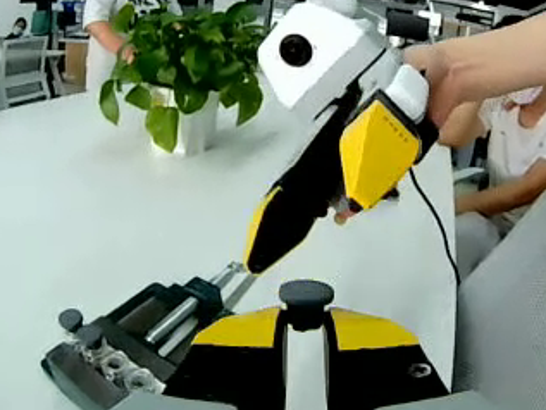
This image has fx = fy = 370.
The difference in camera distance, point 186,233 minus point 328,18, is 25.9 centimeters.
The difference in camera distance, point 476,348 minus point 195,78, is -30.0 centimeters.
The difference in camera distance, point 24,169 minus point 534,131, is -24.0 centimeters.
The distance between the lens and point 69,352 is 21.3 centimeters.
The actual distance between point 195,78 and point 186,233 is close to 29.5 centimeters.
